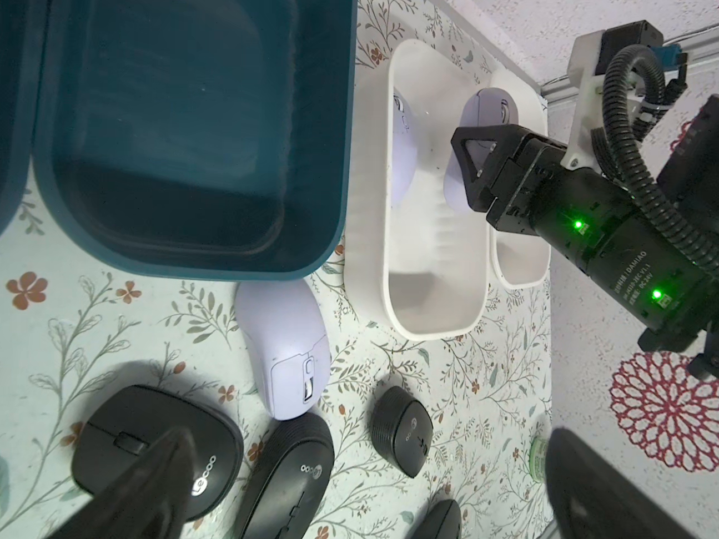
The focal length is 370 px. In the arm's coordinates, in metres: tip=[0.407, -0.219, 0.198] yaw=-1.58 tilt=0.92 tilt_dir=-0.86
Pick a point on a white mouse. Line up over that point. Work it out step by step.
White mouse: at (276, 310)
Where the gripper would land: (156, 342)
Gap right in the image ≈ 0.067 m
Gap up in the image ≈ 0.017 m
Image right, in the arm's axes = (cos(yaw), sin(yaw)) = (cos(-1.58), sin(-1.58)) = (-0.009, -1.000)
Image up, in the arm's axes = (-sin(yaw), cos(yaw)) = (1.000, -0.009)
Move = gap right * image right + gap up * image up = 0.067 * (-0.009, -1.000) + 0.017 * (1.000, -0.009) = (0.016, -0.067) m
Goal = tip + move = (0.407, -0.219) + (0.016, -0.067) = (0.423, -0.286) m
Length of the move = sqrt(0.016^2 + (-0.067)^2) = 0.069 m
Lined up already (within 0.02 m)? 0.069 >= 0.02, so no
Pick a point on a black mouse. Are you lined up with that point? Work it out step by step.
Black mouse: at (295, 463)
Where the gripper would land: (156, 342)
Gap right in the image ≈ 0.085 m
Gap up in the image ≈ -0.087 m
Image right, in the arm's axes = (cos(yaw), sin(yaw)) = (cos(-1.58), sin(-1.58)) = (-0.009, -1.000)
Image up, in the arm's axes = (-sin(yaw), cos(yaw)) = (1.000, -0.009)
Move = gap right * image right + gap up * image up = 0.085 * (-0.009, -1.000) + (-0.087) * (1.000, -0.009) = (-0.088, -0.084) m
Goal = tip + move = (0.407, -0.219) + (-0.088, -0.084) = (0.319, -0.303) m
Length of the move = sqrt((-0.088)^2 + (-0.084)^2) = 0.122 m
Lined up (within 0.02 m)? 0.122 >= 0.02, so no
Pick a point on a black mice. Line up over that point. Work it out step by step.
Black mice: at (402, 428)
Where the gripper would land: (156, 342)
Gap right in the image ≈ 0.201 m
Gap up in the image ≈ -0.096 m
Image right, in the arm's axes = (cos(yaw), sin(yaw)) = (cos(-1.58), sin(-1.58)) = (-0.009, -1.000)
Image up, in the arm's axes = (-sin(yaw), cos(yaw)) = (1.000, -0.009)
Move = gap right * image right + gap up * image up = 0.201 * (-0.009, -1.000) + (-0.096) * (1.000, -0.009) = (-0.098, -0.200) m
Goal = tip + move = (0.407, -0.219) + (-0.098, -0.200) = (0.309, -0.419) m
Length of the move = sqrt((-0.098)^2 + (-0.200)^2) = 0.223 m
Lined up already (within 0.02 m)? 0.223 >= 0.02, so no
